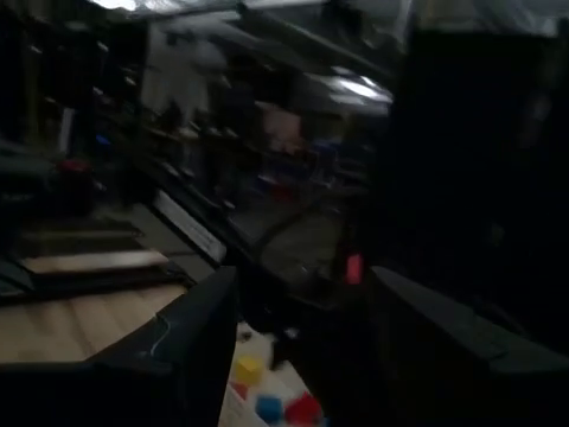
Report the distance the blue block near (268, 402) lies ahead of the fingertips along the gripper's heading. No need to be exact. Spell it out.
Two hundred seventy-three millimetres.
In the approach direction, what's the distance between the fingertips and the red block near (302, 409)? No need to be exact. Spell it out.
Two hundred seventy-three millimetres.
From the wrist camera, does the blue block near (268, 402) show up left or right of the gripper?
Left.
